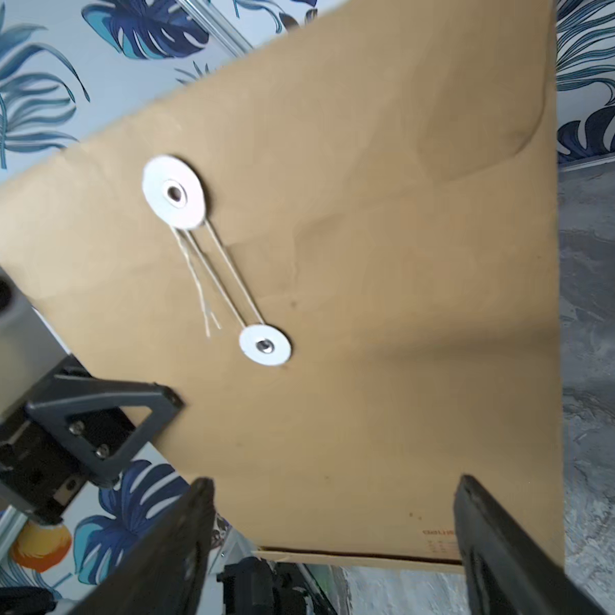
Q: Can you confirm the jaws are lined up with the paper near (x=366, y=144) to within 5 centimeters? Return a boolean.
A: false
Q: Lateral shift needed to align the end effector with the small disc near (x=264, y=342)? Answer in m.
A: left: 0.034 meters
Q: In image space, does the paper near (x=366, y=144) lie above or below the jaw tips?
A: above
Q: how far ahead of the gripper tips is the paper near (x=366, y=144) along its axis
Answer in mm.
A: 49 millimeters
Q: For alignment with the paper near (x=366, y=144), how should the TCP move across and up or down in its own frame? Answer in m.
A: right: 0.008 meters, up: 0.081 meters
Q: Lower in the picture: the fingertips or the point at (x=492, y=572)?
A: the point at (x=492, y=572)
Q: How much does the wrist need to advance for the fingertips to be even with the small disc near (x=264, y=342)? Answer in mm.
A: 69 millimeters
